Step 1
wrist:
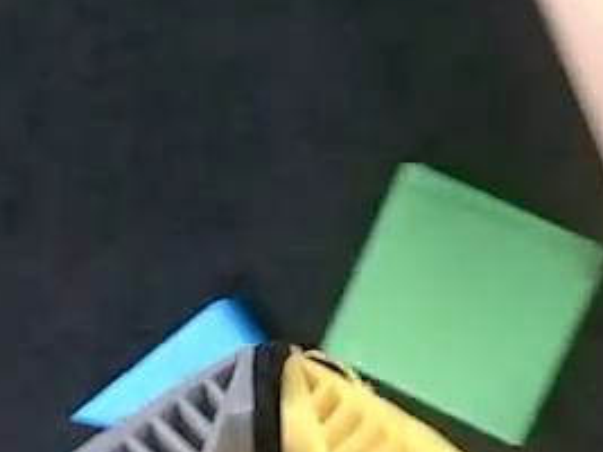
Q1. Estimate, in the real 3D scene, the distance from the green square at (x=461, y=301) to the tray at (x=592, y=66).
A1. 4.3 centimetres

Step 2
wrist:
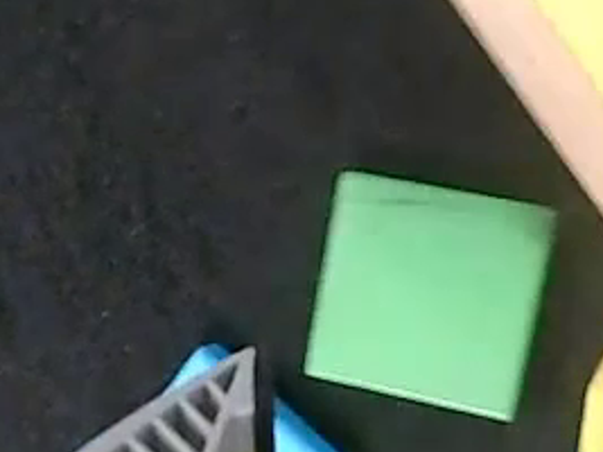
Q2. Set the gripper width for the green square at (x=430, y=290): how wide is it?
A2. I'd put it at 3.6 centimetres.

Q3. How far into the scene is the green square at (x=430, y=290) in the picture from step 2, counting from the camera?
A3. It's about 16.6 centimetres away.

